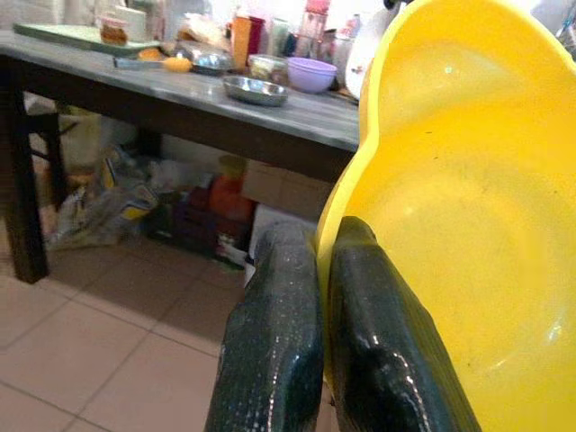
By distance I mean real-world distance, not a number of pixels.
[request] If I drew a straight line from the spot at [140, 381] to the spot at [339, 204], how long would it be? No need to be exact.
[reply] 104 cm
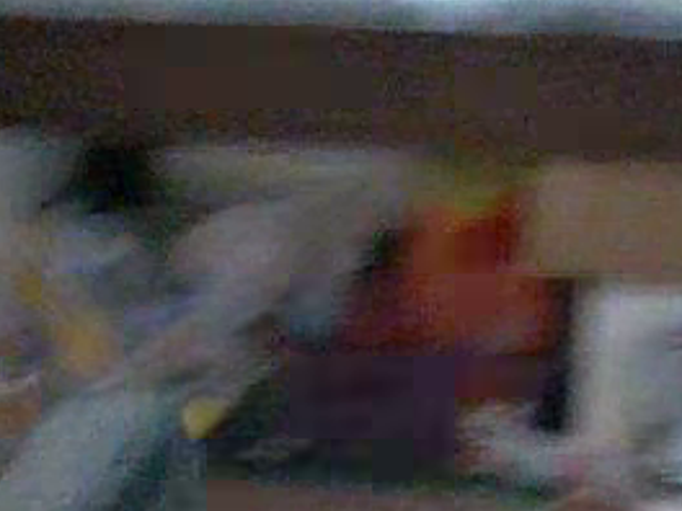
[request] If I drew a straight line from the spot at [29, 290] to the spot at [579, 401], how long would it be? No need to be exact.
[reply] 59 cm
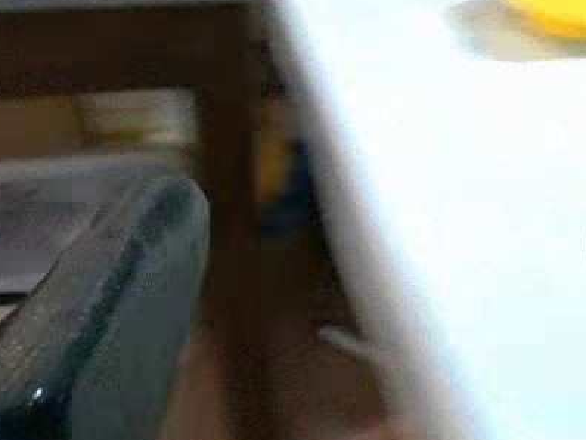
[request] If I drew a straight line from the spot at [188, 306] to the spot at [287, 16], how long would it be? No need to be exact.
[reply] 36 cm
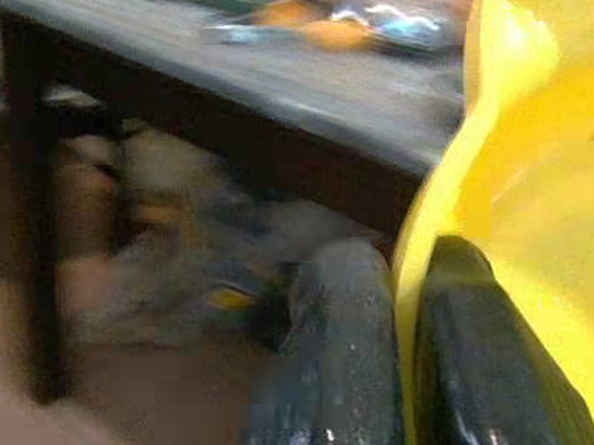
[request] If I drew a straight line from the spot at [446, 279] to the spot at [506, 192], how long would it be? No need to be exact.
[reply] 6 cm
